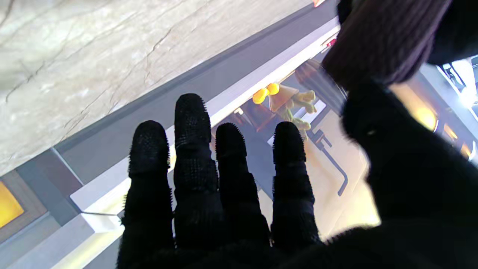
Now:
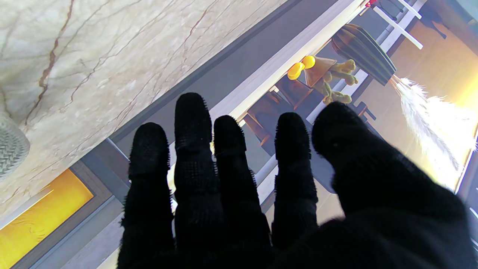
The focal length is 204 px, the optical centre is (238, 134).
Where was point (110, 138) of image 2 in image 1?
[55, 148]
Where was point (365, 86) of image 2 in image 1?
[323, 116]
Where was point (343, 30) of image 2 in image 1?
[306, 64]
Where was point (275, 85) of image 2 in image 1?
[239, 107]
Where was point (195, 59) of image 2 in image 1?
[160, 74]
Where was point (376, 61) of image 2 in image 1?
[333, 93]
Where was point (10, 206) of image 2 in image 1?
out of view
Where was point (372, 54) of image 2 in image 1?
[330, 88]
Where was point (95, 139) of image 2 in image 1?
[36, 147]
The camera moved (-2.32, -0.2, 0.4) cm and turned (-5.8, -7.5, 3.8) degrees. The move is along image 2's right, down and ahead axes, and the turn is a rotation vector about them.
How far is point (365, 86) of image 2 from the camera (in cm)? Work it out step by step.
In image 1: (323, 116)
Lens distortion: small
Without the rotation = (323, 116) rotated by (5.8, 7.5, -3.8) degrees = (356, 86)
Shift in x = 356 - 365 = -9 px, too small to triangulate
Depth by eye ~ 51.1 cm
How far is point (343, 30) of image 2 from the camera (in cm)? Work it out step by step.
In image 1: (306, 64)
Lens distortion: small
Without the rotation = (306, 64) rotated by (5.8, 7.5, -3.8) degrees = (335, 30)
Shift in x = 335 - 343 = -8 px, too small to triangulate
Depth by eye ~ 54.3 cm
